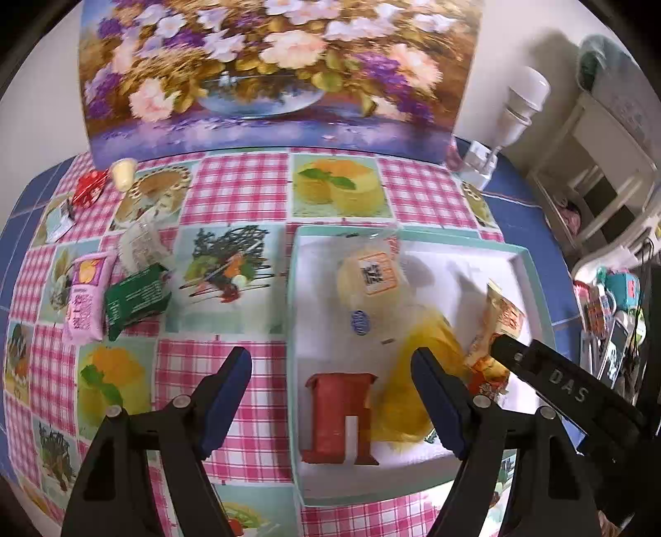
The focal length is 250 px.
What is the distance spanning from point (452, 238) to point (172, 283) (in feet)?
0.956

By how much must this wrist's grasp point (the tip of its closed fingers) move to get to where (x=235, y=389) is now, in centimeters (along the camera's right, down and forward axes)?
(-3.7, 0.8, -4.0)

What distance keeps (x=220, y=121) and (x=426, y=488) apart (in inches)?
17.96

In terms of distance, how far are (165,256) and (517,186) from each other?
58.0cm

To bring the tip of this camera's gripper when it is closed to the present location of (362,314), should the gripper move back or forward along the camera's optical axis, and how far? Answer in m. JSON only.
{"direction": "forward", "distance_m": 0.047}

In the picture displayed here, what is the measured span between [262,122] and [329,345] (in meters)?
0.290

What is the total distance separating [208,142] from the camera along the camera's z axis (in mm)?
288

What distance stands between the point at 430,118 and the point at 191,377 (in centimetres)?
42.1

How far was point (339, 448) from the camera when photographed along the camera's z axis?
0.151 m

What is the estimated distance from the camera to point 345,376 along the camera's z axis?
7.00 inches

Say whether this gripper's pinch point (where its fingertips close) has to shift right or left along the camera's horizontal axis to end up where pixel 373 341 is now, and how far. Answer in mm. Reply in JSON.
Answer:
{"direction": "right", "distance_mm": 38}

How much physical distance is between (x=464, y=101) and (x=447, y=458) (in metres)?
0.551

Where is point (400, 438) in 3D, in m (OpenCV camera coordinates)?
(0.052, 0.113, 0.156)

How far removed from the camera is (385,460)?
171 mm

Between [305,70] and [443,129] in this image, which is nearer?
[305,70]

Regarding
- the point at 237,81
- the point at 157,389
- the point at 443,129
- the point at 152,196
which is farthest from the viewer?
the point at 443,129

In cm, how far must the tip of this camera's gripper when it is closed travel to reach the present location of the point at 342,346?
8.1

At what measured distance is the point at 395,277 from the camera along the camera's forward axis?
187 mm

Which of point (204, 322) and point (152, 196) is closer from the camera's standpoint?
point (204, 322)

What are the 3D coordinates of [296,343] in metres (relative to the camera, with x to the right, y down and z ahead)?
(-0.027, 0.049, 0.205)

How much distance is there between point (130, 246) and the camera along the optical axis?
8.09 inches

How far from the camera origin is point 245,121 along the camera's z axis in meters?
0.275

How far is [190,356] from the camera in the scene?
190 millimetres

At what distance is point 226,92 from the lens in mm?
238

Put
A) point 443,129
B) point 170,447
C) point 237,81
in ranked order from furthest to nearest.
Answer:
point 443,129 > point 237,81 > point 170,447

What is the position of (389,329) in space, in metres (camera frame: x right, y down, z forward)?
(0.045, 0.034, 0.183)

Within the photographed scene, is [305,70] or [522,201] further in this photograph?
[522,201]
